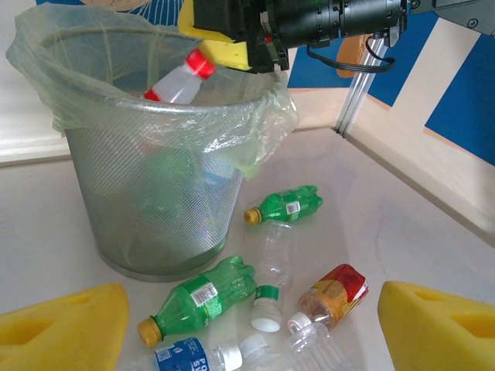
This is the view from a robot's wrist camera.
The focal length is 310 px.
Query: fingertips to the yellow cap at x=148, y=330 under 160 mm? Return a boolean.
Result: false
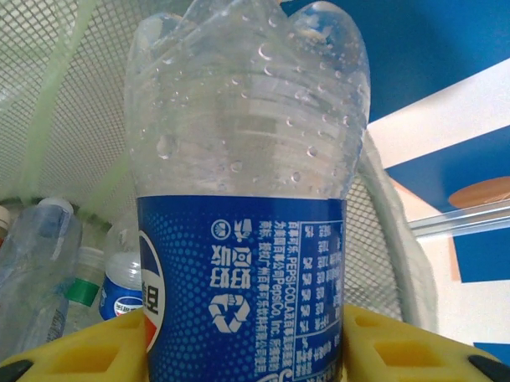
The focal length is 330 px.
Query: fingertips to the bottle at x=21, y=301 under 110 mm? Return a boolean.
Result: false
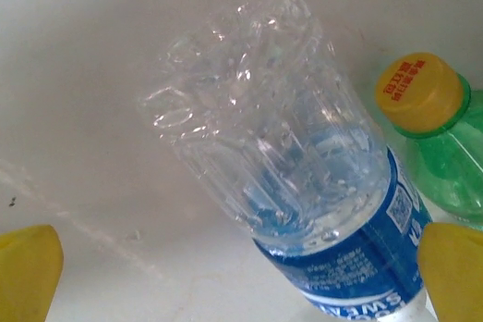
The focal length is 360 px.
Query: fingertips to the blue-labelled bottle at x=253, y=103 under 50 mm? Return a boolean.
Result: false
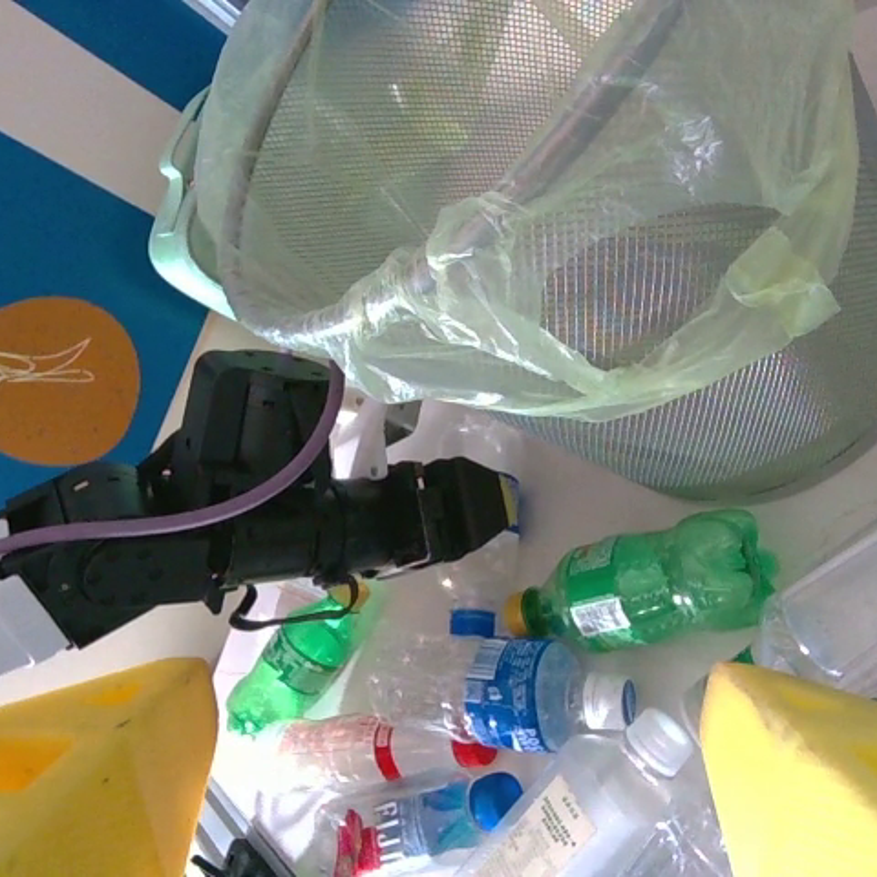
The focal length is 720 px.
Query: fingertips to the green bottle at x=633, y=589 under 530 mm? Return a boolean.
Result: true
